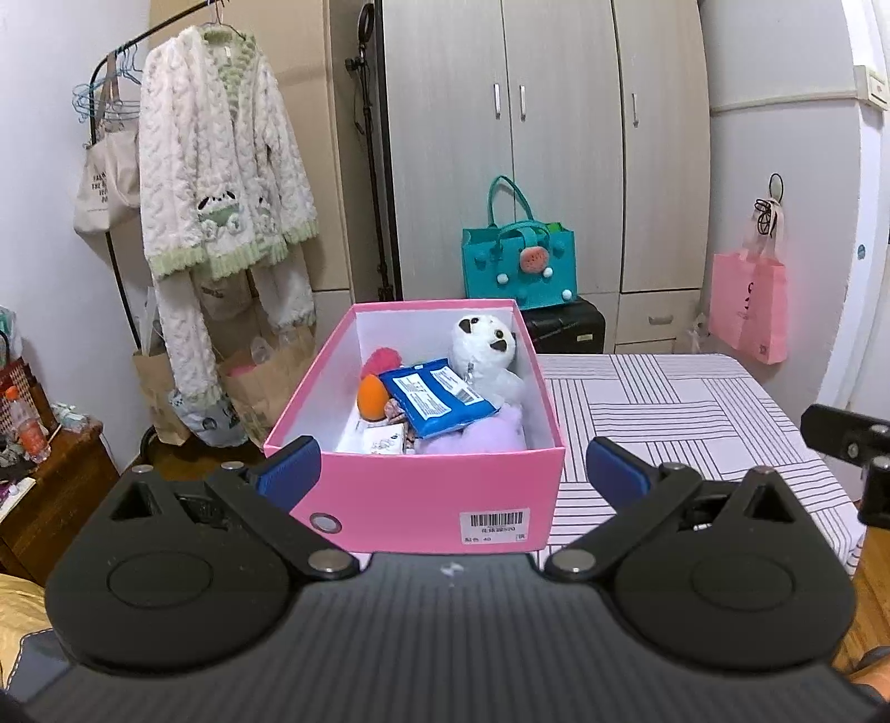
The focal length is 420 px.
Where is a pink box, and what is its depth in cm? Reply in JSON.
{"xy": [423, 490], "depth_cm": 26.3}
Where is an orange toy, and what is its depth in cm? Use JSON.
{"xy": [371, 396], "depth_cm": 45.0}
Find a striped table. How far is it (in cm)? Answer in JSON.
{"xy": [679, 412], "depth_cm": 44.9}
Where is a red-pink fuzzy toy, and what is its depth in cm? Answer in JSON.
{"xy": [381, 359], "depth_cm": 50.0}
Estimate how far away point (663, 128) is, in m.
1.04
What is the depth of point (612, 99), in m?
1.01
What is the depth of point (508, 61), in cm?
96.1
